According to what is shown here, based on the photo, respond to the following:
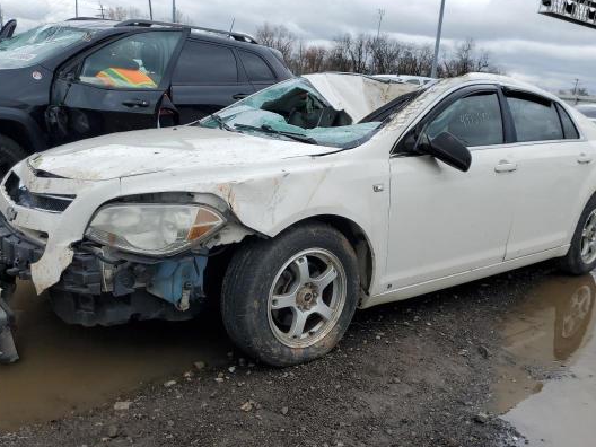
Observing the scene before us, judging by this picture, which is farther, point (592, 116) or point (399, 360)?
point (592, 116)

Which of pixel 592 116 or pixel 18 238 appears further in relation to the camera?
pixel 592 116

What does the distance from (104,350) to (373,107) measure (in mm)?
2296

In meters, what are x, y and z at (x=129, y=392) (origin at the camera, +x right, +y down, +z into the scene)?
(-0.82, 0.82, 3.03)

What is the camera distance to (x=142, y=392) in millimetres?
3038

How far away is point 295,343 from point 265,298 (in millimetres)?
377

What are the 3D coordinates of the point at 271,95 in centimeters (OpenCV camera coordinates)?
(-19, -94, 461)

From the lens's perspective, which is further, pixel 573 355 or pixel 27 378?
pixel 573 355

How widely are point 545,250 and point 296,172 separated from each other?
8.16ft

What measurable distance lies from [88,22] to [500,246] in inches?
182

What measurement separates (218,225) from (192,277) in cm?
31

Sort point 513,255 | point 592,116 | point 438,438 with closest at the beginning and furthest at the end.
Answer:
point 438,438 → point 513,255 → point 592,116

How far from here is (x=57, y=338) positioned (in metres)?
3.52

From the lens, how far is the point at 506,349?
3.83 meters

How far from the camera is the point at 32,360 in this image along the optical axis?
10.7ft

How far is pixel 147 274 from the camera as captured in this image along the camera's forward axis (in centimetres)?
290

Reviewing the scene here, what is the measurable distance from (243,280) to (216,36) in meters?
4.08

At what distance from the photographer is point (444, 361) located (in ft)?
11.7

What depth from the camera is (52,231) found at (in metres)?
2.84

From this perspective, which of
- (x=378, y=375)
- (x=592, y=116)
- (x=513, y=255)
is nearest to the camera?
(x=378, y=375)

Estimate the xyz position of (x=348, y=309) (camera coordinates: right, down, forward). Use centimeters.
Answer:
(28, 48, 347)

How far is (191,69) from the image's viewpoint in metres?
6.14

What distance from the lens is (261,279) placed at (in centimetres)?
304
